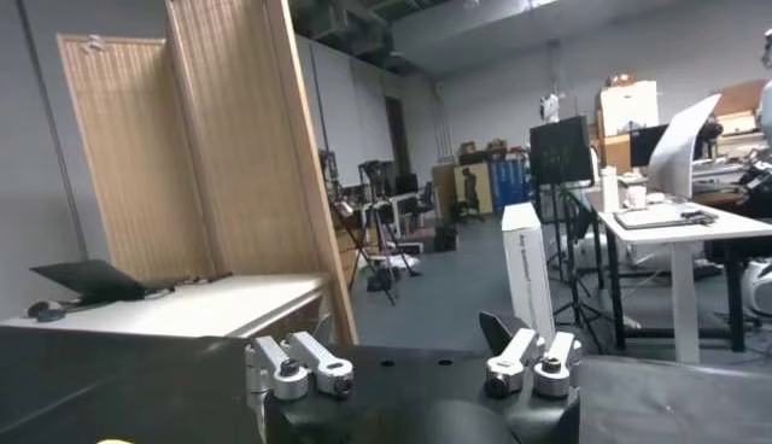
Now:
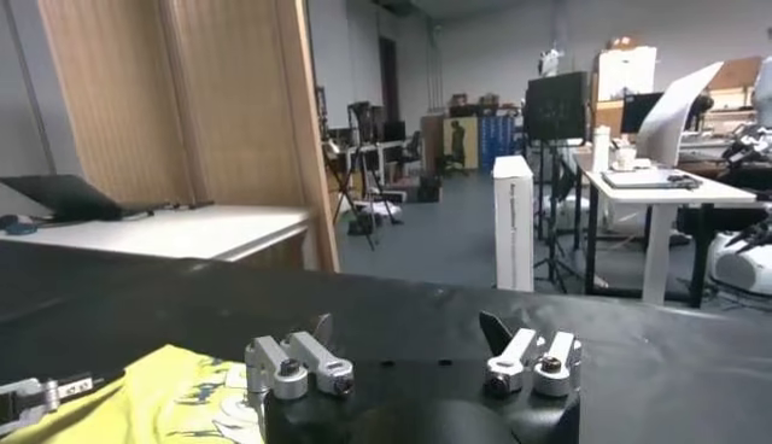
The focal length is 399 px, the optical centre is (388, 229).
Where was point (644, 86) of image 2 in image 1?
[650, 118]
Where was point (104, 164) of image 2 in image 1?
[129, 244]
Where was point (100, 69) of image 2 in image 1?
[126, 156]
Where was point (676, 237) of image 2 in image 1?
[706, 267]
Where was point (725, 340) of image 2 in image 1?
[753, 401]
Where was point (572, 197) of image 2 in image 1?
[590, 234]
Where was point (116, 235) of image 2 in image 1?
[137, 316]
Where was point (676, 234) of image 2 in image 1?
[705, 265]
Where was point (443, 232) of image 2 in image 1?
[463, 281]
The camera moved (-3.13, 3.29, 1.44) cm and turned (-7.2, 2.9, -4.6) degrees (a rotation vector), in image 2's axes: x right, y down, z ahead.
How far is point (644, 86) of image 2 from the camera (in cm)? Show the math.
Same point in image 1: (650, 118)
Lens distortion: small
With the camera's turn undone = (650, 118) rotated by (7.2, -2.9, 4.6) degrees = (642, 88)
Disparity in x = 642 - 644 = -2 px, too small to triangulate
Estimated depth: about 628.0 cm
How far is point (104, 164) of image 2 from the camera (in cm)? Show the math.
Same point in image 1: (129, 244)
Lens distortion: small
With the camera's turn undone = (129, 244) rotated by (7.2, -2.9, 4.6) degrees = (99, 171)
Disparity in y = 171 - 164 = 7 px, too small to triangulate
Estimated depth: about 208.7 cm
